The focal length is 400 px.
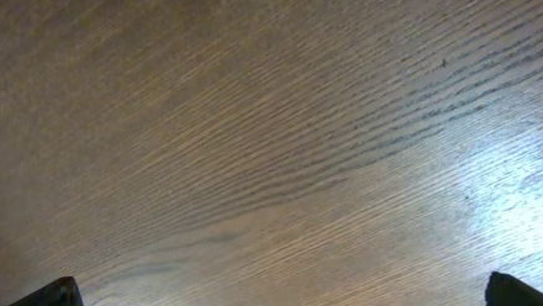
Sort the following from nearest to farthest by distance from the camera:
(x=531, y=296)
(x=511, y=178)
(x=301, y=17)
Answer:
1. (x=531, y=296)
2. (x=301, y=17)
3. (x=511, y=178)

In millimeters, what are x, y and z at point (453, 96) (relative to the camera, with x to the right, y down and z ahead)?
(94, -29, 206)

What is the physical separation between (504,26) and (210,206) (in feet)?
0.603

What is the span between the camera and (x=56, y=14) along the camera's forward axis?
0.207m

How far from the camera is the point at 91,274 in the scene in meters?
0.270

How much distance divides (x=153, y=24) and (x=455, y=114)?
164mm

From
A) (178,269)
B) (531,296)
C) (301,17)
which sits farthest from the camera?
(178,269)

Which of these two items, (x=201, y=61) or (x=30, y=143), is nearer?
(x=201, y=61)

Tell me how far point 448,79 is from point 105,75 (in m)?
0.181

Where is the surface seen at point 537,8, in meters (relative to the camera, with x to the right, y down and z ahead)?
(0.126, -0.069, 0.187)

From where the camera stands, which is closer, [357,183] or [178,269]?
[357,183]

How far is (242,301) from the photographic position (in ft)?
0.882

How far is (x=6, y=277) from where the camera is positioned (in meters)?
0.277

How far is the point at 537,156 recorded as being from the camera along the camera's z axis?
0.215 metres

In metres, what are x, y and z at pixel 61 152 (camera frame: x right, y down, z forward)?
(-0.124, 0.000, 0.237)

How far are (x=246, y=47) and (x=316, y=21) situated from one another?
0.038m

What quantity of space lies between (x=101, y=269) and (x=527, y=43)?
28.3 centimetres

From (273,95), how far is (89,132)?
0.356ft

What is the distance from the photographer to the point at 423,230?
0.238 meters

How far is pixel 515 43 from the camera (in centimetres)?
19.4

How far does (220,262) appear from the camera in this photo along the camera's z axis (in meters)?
0.258

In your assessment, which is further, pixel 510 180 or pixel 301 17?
pixel 510 180

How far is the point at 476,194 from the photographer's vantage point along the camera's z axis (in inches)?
8.90
